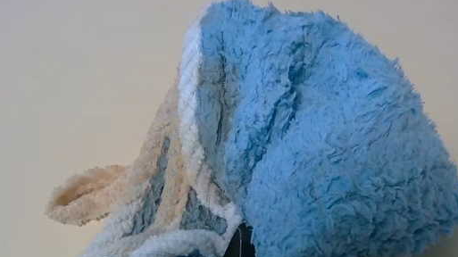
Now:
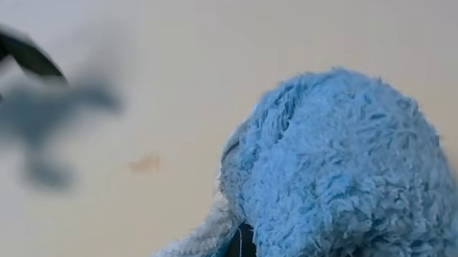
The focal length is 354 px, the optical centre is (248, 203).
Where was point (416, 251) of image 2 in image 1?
on the gripper
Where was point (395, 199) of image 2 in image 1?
moved
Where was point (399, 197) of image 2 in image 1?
moved
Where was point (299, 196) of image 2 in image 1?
moved
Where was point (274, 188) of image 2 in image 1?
moved
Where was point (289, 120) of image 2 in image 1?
moved
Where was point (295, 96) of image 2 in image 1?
moved
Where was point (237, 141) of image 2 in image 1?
moved
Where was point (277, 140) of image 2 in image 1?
moved
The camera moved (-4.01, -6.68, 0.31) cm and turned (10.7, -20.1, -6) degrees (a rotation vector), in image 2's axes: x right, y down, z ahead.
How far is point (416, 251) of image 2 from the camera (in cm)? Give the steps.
Same point in image 1: it moves with the camera, so can't triangulate
Estimated depth ≈ 8.6 cm
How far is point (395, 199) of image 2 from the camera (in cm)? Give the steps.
Same point in image 1: it moved, so can't triangulate
Estimated depth ≈ 8.1 cm
